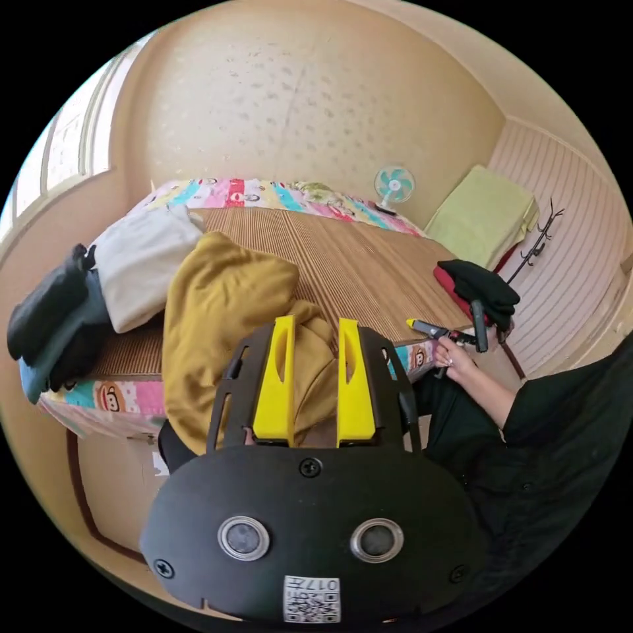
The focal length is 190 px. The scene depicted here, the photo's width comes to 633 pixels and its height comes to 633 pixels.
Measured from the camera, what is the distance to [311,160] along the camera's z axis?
4.900 feet

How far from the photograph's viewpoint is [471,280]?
2.574 ft

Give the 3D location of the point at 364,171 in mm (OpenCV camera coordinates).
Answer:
(513, -1723, 1682)

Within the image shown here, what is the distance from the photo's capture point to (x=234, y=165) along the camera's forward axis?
133.2 centimetres

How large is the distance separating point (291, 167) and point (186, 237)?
5.961ft

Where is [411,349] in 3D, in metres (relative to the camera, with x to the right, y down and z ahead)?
(0.292, 0.085, 0.549)

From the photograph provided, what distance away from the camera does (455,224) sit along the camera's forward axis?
2.12 meters

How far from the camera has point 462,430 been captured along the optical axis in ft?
1.36

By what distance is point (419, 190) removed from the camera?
1954mm

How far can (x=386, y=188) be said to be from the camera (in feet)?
5.42

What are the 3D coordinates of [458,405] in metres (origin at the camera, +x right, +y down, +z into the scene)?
(0.455, 0.274, 0.475)

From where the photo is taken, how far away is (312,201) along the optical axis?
4.651 feet

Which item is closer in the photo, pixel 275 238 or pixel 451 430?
pixel 451 430

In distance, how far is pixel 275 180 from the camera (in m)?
1.58

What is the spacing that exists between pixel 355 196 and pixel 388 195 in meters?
0.40

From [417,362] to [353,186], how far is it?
2121 millimetres

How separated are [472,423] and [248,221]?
1.26 metres

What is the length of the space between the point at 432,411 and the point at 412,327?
326mm

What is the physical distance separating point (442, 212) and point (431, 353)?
2884 millimetres

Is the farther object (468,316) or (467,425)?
(468,316)
